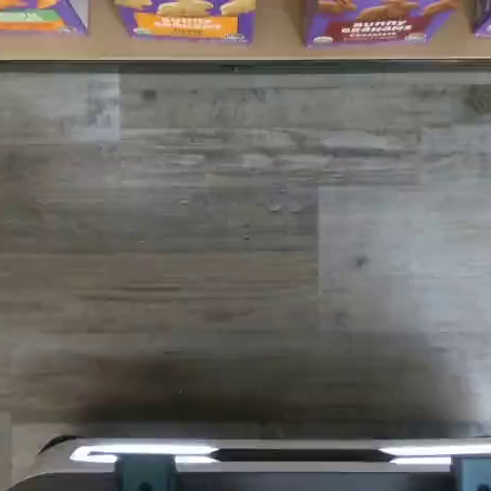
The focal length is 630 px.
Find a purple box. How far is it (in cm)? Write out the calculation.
Position in the image: (197, 20)
Edge pixels: (123, 21), (254, 21)
Size in pixels = 254 - 123 = 131 px
Actual size ≈ 13.9 cm
Depth = focal length * actual size / size in pixels = 630 * 13.9 / 131 = 66.8 cm
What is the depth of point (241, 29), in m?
0.676
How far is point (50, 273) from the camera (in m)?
0.798
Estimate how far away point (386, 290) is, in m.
0.790
